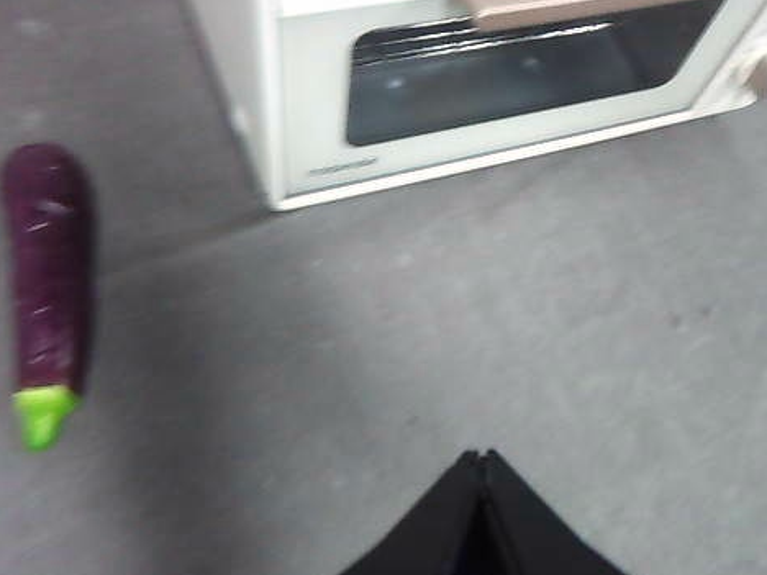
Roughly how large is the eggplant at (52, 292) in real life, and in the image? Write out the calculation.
Actual size ~ 15.8 cm
Opposite edges: (44, 145), (60, 428)
Apparent size = sqrt((60 - 44)**2 + (428 - 145)**2) = 283 px
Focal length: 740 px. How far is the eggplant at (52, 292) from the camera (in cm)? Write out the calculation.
Depth = focal length * actual size / apparent size = 740 * 15.8 / 283 = 41.3 cm
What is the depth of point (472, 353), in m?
0.456
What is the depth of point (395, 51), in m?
0.355
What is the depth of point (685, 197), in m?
0.540
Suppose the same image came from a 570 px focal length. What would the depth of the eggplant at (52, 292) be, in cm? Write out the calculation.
Depth = focal length * actual size / apparent size = 570 * 15.8 / 283 = 31.8 cm
